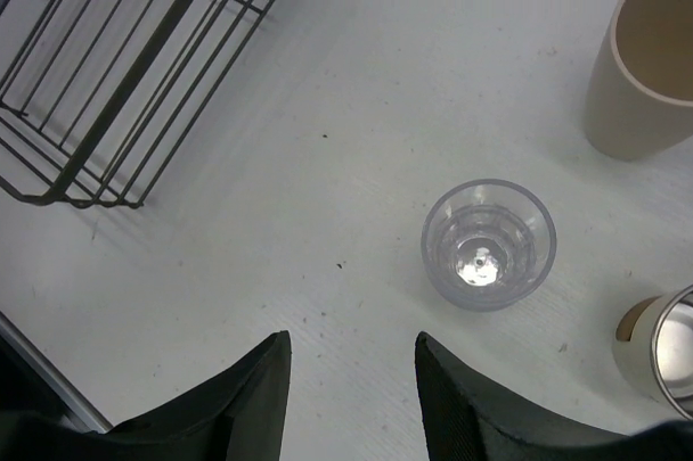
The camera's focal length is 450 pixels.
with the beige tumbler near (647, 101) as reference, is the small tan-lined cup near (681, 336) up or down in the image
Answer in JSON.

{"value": "down"}

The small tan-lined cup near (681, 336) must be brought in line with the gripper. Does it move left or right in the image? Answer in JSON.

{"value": "left"}

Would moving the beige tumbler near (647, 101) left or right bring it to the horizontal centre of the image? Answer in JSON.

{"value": "left"}

